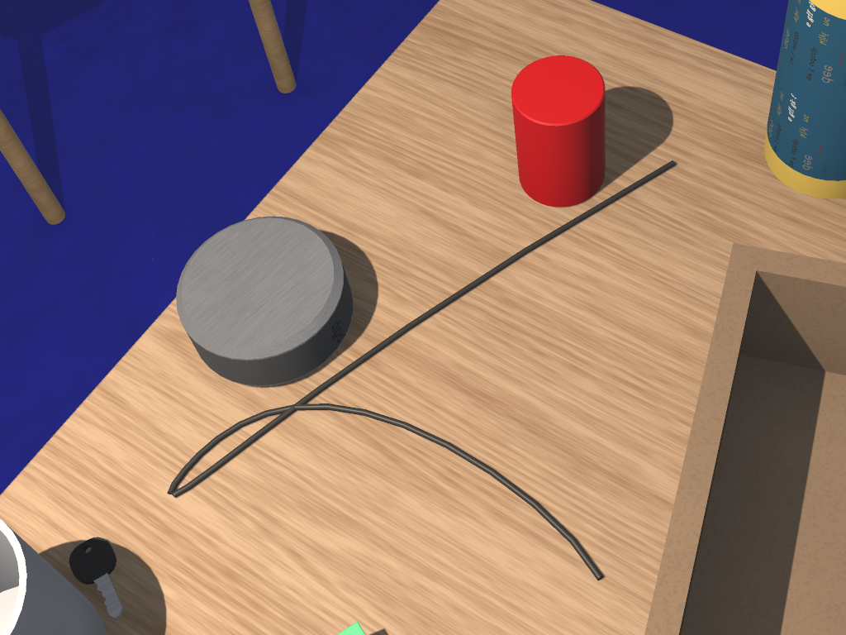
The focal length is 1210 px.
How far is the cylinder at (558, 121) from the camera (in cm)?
62.9
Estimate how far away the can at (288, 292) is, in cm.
59.1
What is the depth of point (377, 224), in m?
0.651
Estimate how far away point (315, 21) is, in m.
1.835
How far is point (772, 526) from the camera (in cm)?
53.3
